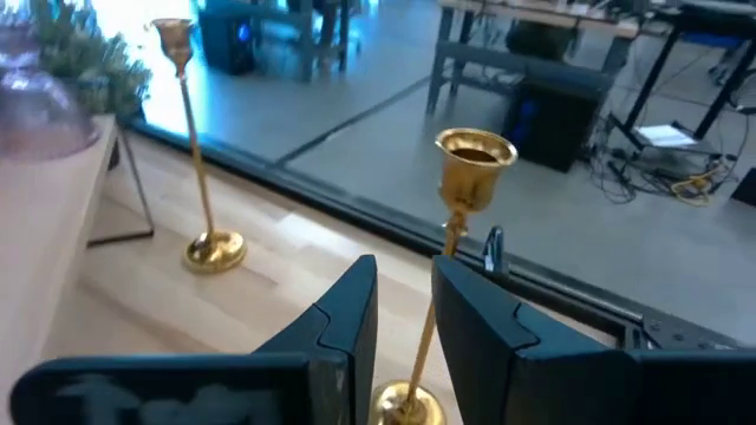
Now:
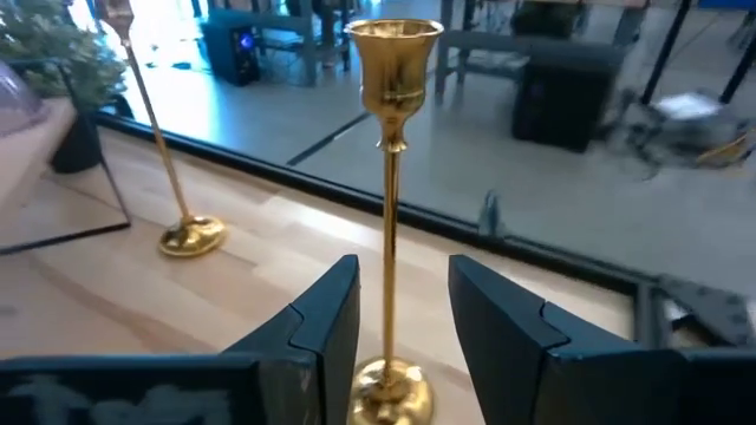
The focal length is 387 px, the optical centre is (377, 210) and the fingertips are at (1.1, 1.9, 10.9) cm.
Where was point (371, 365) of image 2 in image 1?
[390, 388]
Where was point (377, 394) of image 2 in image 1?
[398, 417]
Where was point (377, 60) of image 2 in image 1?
[457, 178]
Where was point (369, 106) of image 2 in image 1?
[445, 200]
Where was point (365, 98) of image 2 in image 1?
[443, 192]
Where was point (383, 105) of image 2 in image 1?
[457, 202]
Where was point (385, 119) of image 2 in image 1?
[453, 211]
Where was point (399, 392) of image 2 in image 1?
[418, 418]
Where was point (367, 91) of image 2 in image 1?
[445, 188]
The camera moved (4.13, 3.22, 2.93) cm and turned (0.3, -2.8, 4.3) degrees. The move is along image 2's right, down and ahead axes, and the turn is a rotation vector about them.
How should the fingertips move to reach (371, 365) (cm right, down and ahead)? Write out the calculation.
Same point in image 1: (390, 388)
Lens distortion: small
With the camera's turn undone = (390, 388) rotated by (-0.3, 2.8, -4.3) degrees = (423, 389)
Disparity in x = 423 - 371 = 52 px
Pixels from centre = 423 - 377 = 46 px
Depth = (focal length × move right - pixels from centre × move ahead) / disparity = (387 × 4.13 - 46 × 2.93) / 52 = (1598.31 - 134.78) / 52 = 1463.53 / 52 = 28.1 cm
Right of the camera = (x - centre x) × depth / focal length = (371 - 377) × 28.1 / 387 = -0.4 cm
Down from the camera = (y - centre y) × depth / focal length = (365 - 210) × 28.1 / 387 = 11.3 cm
From the fingertips = (right, down, depth) - fingertips = (-0.4, 11.3, 28.1) - (1.1, 1.9, 10.9) = (-1.5, 9.4, 17.2) cm
Between the fingers? no
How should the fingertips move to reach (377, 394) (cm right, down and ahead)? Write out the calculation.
Same point in image 1: (398, 417)
Lens distortion: small
With the camera's turn undone = (398, 417) rotated by (-0.3, 2.8, -4.3) degrees = (433, 418)
Disparity in x = 433 - 377 = 56 px
Pixels from centre = 433 - 377 = 56 px
Depth = (focal length × move right - pixels from centre × move ahead) / disparity = (387 × 4.13 - 56 × 2.93) / 56 = (1598.31 - 164.08) / 56 = 1434.23 / 56 = 25.6 cm
Right of the camera ≈ 0.0 cm
Down from the camera ≈ 12.4 cm
From the fingertips = (right, down, depth) - fingertips = (0.0, 12.4, 25.6) - (1.1, 1.9, 10.9) = (-1.1, 10.5, 14.7) cm
Between the fingers? no
